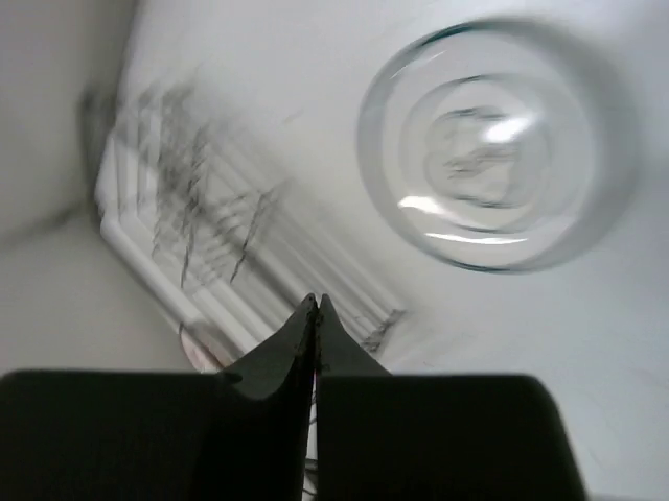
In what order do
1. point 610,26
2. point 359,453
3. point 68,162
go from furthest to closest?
1. point 68,162
2. point 610,26
3. point 359,453

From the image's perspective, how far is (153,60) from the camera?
0.500 meters

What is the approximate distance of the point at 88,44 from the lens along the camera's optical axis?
0.483 meters

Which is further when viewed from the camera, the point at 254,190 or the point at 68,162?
the point at 68,162

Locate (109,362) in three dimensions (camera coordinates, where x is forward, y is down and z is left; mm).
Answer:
(940, 246, 522)

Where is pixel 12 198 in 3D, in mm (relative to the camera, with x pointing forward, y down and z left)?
(671, -96, 535)

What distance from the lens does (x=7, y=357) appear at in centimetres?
83.6

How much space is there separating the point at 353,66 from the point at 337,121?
52 mm

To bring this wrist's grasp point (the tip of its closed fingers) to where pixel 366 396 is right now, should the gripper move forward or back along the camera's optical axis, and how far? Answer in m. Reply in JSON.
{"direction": "back", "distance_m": 0.117}

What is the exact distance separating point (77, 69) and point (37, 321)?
0.628 meters

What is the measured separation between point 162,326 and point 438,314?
836 mm

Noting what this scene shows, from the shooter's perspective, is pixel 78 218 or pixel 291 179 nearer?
pixel 291 179

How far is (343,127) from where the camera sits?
0.374 m

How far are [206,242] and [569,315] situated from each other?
0.506 meters

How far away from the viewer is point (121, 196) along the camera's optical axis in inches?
29.93

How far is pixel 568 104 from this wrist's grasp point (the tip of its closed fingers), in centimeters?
21.7

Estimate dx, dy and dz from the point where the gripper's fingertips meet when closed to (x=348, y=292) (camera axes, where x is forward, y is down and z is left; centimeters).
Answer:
(33.4, 2.6, -2.3)

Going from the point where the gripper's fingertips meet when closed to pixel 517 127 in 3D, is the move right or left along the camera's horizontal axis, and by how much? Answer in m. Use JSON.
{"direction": "right", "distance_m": 0.132}

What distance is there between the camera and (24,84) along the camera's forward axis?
0.477 metres

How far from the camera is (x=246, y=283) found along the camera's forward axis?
62.7 cm

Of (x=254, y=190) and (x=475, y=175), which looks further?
(x=254, y=190)

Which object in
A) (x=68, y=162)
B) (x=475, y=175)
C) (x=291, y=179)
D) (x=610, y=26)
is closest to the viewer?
(x=610, y=26)

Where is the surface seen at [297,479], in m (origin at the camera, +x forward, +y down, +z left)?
(0.073, 0.040, 0.007)

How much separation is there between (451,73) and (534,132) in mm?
72

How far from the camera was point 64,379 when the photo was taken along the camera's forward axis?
0.034m

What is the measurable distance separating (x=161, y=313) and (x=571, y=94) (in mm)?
922

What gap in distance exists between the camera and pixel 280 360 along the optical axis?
0.085m
